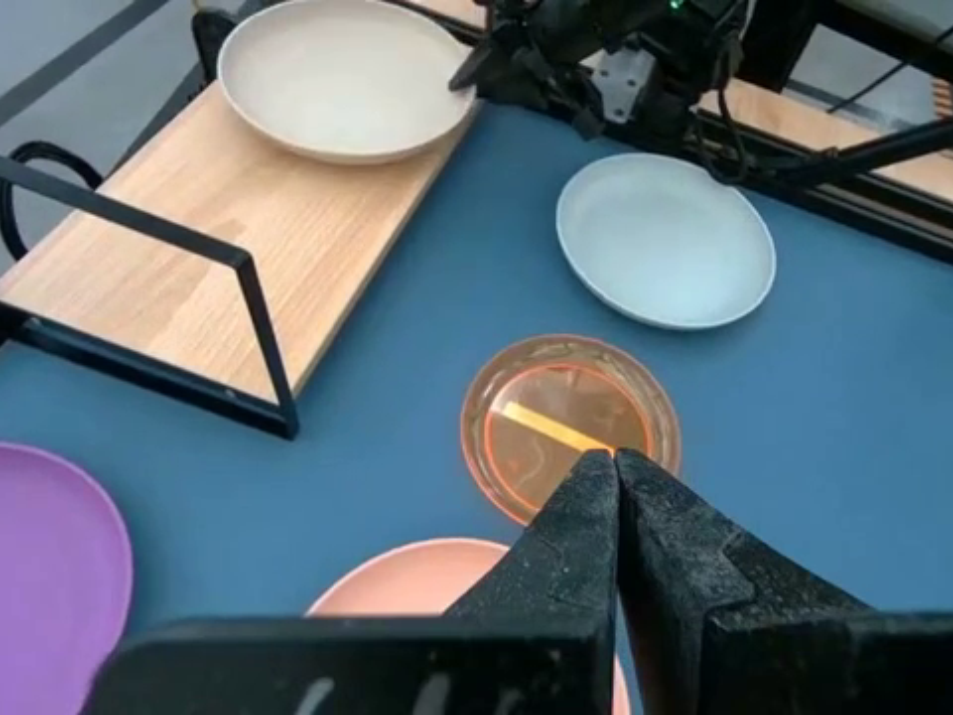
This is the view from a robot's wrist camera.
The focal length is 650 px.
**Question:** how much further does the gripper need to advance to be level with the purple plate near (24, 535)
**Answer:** 0.205 m

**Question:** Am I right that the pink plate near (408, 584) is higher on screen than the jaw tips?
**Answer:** no

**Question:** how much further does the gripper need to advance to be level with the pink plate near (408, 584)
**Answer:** 0.221 m

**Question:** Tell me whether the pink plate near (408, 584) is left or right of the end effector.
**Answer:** left

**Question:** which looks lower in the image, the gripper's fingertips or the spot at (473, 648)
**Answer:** the spot at (473, 648)

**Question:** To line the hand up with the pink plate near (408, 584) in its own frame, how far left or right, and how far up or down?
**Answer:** 0.104 m to the left, then 0.202 m down

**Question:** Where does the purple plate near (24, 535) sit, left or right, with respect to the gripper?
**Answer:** left

